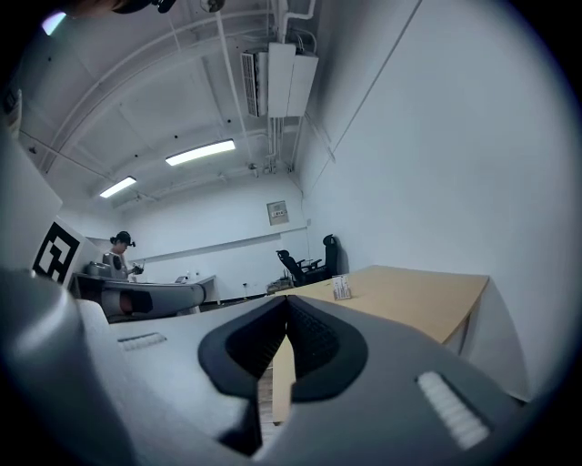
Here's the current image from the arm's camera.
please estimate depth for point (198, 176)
2.67 metres

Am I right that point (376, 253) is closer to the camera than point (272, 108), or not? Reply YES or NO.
YES

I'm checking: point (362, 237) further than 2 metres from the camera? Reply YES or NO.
NO

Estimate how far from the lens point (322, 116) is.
1.54 metres

